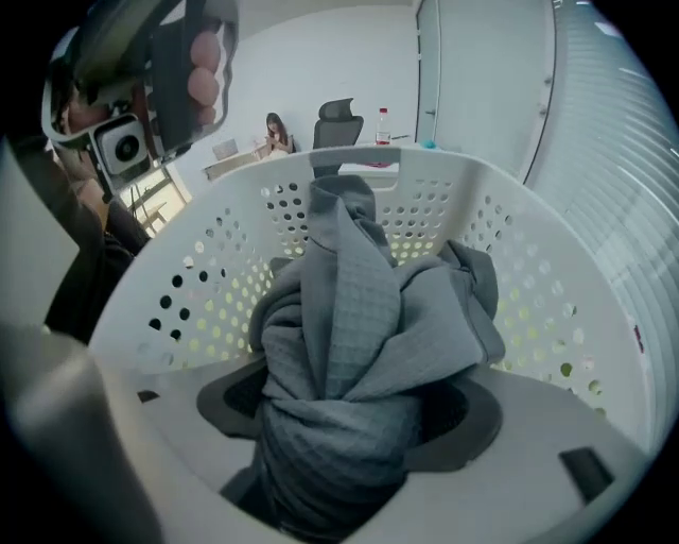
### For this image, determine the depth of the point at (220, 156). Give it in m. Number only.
1.91

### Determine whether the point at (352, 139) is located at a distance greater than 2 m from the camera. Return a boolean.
False

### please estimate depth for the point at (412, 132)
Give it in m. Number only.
1.57

